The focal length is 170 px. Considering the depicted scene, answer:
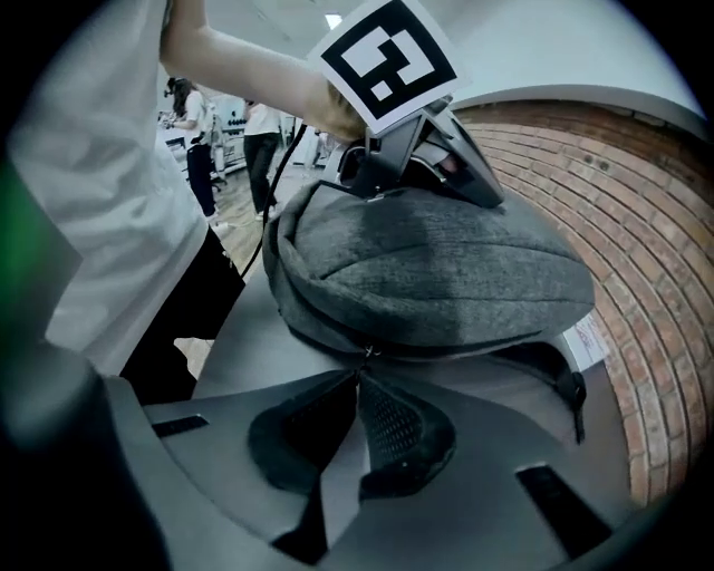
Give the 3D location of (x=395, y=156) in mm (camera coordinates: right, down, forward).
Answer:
(24, -84, 92)

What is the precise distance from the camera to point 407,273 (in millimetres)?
97

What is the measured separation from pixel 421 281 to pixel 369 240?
1.67 inches

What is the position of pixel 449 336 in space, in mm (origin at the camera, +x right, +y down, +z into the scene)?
(53, 29, 89)

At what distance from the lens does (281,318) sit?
147 mm

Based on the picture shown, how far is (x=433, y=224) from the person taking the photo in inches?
4.21

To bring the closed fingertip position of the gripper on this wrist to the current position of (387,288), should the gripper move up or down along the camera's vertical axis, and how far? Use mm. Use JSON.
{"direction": "up", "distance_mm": 52}

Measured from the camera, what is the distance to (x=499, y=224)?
108 millimetres

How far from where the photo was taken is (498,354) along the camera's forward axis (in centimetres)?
14.2

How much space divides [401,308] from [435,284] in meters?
0.025

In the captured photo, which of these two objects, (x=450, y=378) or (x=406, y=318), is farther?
(x=450, y=378)

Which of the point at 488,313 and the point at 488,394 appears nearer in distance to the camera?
the point at 488,313

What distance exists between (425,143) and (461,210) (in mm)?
58

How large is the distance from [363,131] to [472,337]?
0.551 ft

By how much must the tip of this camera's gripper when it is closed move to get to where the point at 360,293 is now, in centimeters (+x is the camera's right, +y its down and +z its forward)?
(0.8, -4.9, -1.0)

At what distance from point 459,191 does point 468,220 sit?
3.5 centimetres

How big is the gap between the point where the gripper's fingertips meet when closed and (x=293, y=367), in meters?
0.048

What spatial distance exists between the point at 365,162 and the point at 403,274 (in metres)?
0.101

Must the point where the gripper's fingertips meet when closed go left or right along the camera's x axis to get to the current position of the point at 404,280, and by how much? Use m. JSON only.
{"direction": "right", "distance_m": 0.034}

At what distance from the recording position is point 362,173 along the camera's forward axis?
0.438 ft

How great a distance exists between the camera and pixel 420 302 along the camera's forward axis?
0.092 meters

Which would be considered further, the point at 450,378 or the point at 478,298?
the point at 450,378

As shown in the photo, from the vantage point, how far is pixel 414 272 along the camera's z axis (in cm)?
9.7

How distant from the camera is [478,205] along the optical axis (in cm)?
12.8

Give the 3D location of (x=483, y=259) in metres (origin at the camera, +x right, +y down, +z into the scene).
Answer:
(0.082, -0.018, 0.095)
